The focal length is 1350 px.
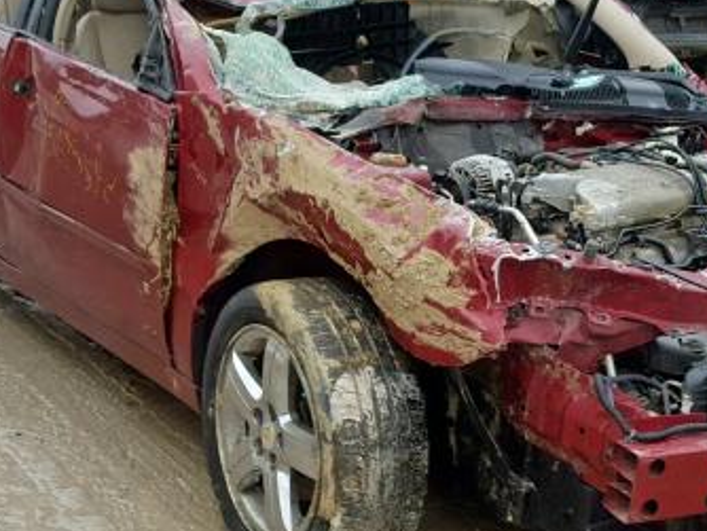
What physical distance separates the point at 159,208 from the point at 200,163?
211 mm

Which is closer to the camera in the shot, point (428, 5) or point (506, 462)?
point (506, 462)

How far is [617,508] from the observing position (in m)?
2.88

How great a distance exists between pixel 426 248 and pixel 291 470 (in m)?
0.76

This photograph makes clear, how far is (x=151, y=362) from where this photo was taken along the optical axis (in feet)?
13.6

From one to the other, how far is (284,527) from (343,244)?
76 cm

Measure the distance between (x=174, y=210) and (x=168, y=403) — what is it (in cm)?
109

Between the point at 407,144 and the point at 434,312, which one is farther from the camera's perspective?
the point at 407,144

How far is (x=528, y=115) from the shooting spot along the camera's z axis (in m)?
4.12

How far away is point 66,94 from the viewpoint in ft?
14.3

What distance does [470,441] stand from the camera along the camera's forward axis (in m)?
3.43

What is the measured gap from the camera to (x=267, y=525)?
11.6ft

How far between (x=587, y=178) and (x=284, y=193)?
83cm

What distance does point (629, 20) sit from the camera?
5.09 meters

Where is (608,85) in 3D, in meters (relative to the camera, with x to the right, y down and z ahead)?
(0.82, -0.58, 4.30)

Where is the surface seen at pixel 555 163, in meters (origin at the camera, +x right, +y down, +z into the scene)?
(0.59, -0.30, 3.95)

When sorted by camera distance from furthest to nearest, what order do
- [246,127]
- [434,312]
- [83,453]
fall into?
1. [83,453]
2. [246,127]
3. [434,312]

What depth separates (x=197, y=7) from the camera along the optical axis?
417 centimetres

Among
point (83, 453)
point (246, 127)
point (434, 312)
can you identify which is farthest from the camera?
point (83, 453)

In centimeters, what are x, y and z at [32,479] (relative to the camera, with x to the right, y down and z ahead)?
(-97, 65, 418)

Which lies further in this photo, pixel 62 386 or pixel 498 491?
pixel 62 386

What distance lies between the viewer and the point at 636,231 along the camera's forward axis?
3.57m

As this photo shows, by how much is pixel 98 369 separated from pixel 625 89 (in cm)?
217
